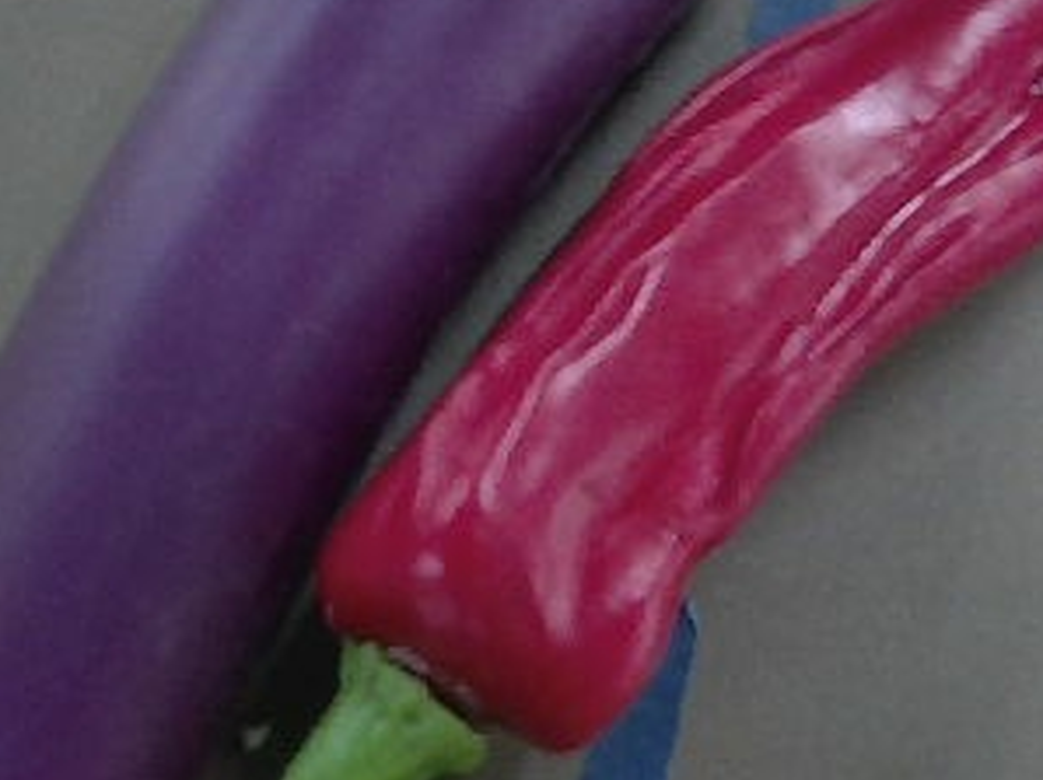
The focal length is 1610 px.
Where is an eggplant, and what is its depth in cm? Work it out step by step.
Location: (435, 19)
Edge pixels: (18, 318), (337, 501)
Size in the image = √((337 − 18)² + (501 − 318)²) = 368 px
True size ≈ 3.8 cm
Depth = focal length × true size ÷ size in the image = 1610 × 3.8 ÷ 368 = 16.6 cm
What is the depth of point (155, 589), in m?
0.155
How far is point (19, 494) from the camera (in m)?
0.156
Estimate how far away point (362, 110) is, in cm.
16.3
